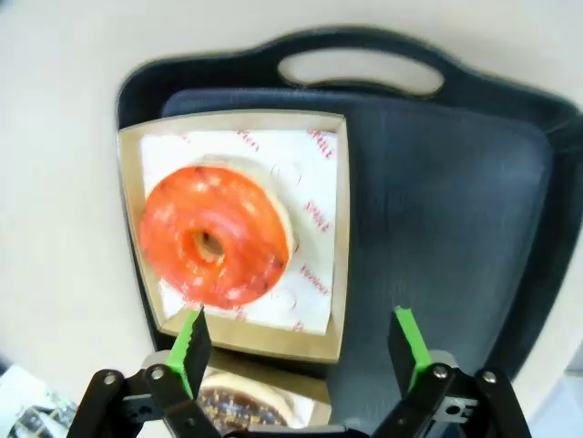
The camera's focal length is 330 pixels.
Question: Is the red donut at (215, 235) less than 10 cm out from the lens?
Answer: No.

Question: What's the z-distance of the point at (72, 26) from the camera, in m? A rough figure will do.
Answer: 0.18 m.

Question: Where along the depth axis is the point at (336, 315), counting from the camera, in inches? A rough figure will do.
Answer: 8 in.

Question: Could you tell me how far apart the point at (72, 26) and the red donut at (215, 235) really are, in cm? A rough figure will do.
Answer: 21 cm.

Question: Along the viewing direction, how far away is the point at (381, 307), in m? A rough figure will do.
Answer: 0.21 m.

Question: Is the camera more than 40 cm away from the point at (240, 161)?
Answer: No.

